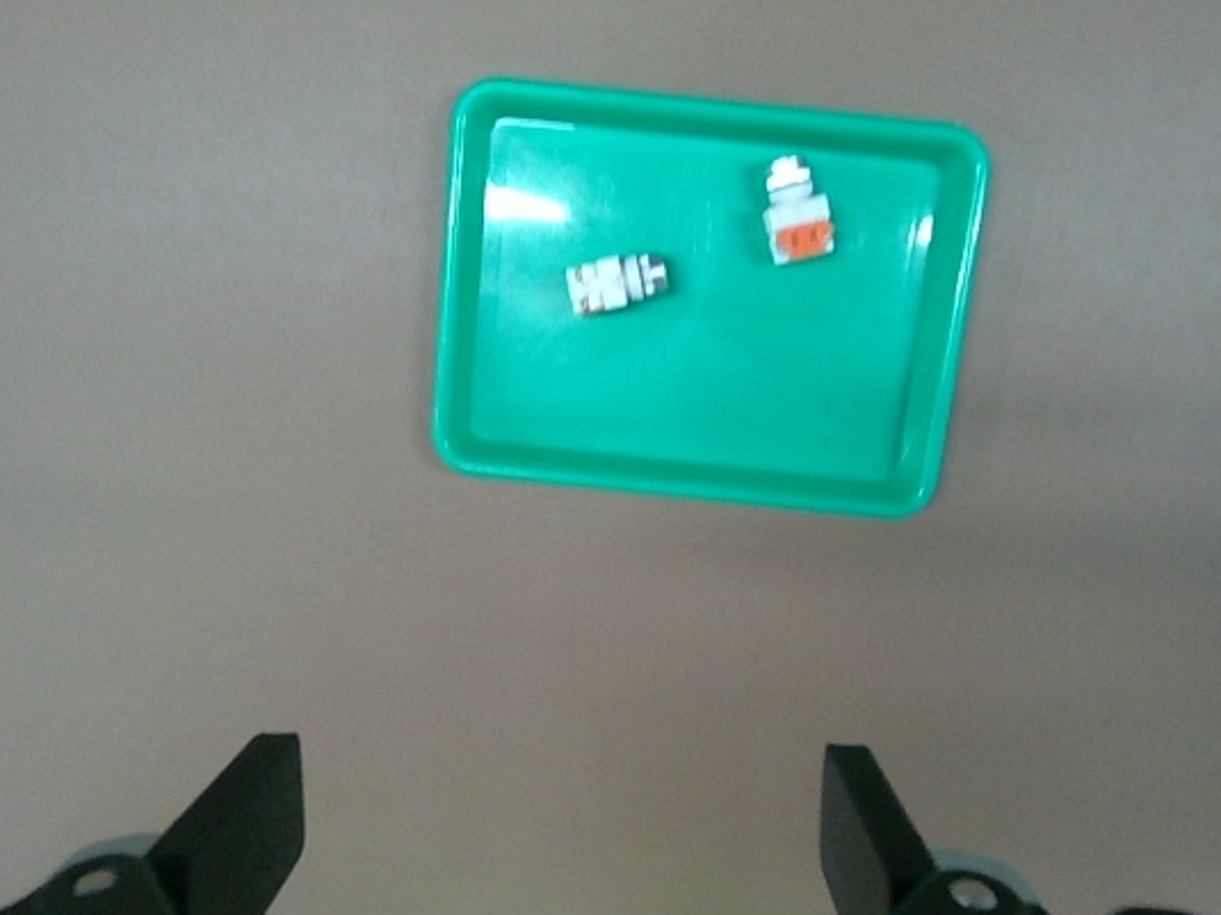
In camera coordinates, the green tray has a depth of 23.6 in.
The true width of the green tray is 13.2 in.
